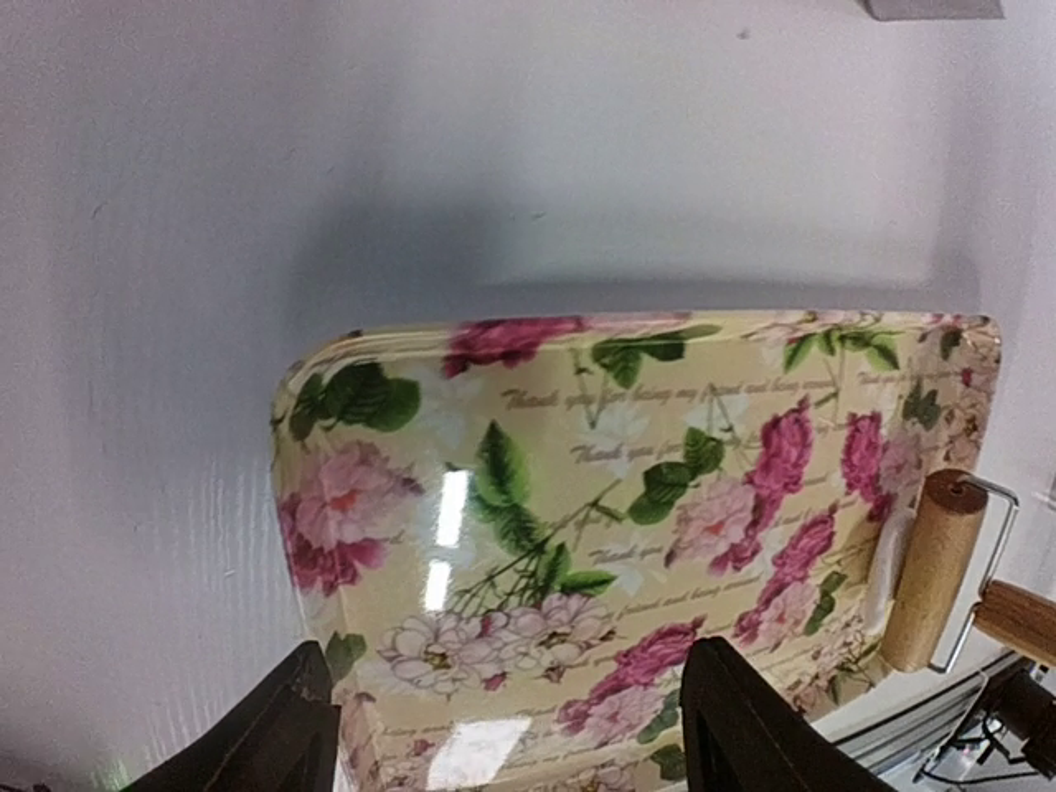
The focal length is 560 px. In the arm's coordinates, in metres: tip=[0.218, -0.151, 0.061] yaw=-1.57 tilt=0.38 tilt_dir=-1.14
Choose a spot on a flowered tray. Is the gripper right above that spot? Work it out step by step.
Flowered tray: at (530, 504)
Going straight down, the gripper lands at: (440, 520)
Error right in the picture ≈ 0.025 m
Error up in the picture ≈ 0.001 m
Picture right, in the arm's axes = (cos(yaw), sin(yaw)) = (cos(-1.57), sin(-1.57)) = (0.001, -1.000)
Picture up, in the arm's axes = (-sin(yaw), cos(yaw)) = (1.000, 0.001)
Move = error right × picture right + error up × picture up = 0.025 × (0.001, -1.000) + 0.001 × (1.000, 0.001) = (0.001, -0.025) m
Target = tip + move = (0.218, -0.151) + (0.001, -0.025) = (0.219, -0.176) m
Distance to move = √(0.001² + (-0.025)²) = 0.025 m
Lined up (within 0.02 m)? 0.025 ≥ 0.02, so no
